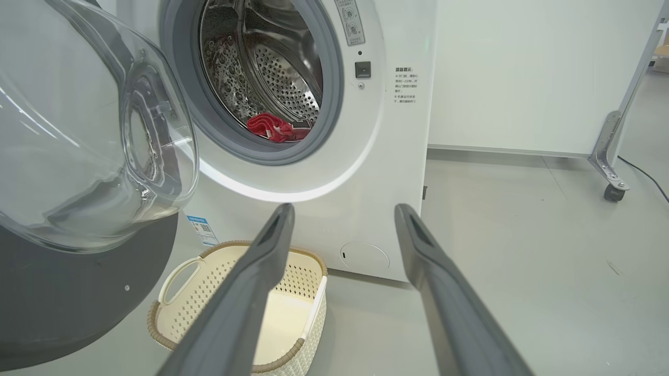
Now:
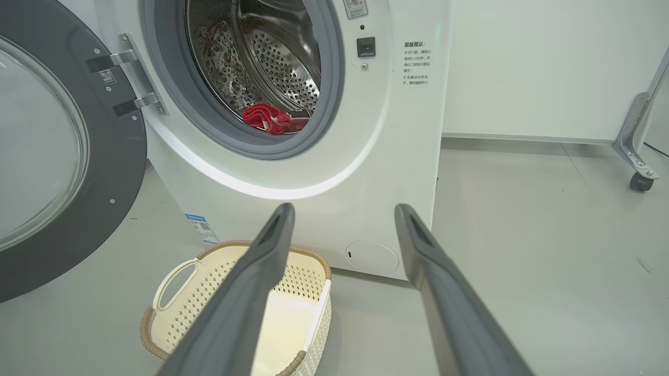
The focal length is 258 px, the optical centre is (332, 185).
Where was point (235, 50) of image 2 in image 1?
[239, 63]
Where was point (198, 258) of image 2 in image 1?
[201, 256]
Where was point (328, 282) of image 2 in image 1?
[324, 279]
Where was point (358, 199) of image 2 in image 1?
[353, 203]
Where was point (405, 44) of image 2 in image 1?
[396, 68]
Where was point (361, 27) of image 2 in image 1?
[359, 52]
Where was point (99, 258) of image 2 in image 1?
hidden
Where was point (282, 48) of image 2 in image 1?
[283, 62]
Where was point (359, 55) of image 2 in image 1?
[357, 76]
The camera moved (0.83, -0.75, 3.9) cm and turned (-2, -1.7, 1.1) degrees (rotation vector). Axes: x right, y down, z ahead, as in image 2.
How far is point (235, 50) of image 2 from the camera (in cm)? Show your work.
In image 1: (239, 63)
Lens distortion: small
With the camera's turn undone = (239, 63) rotated by (2, 1.7, -1.1) degrees = (244, 55)
Parallax in x = 244 - 235 = 9 px, too small to triangulate
Estimated depth: about 66.2 cm
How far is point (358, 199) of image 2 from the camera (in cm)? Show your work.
In image 1: (353, 203)
Lens distortion: small
With the camera's turn undone = (353, 203) rotated by (2, 1.7, -1.1) degrees = (361, 194)
Parallax in y = 194 - 199 = -5 px, too small to triangulate
Estimated depth: about 40.7 cm
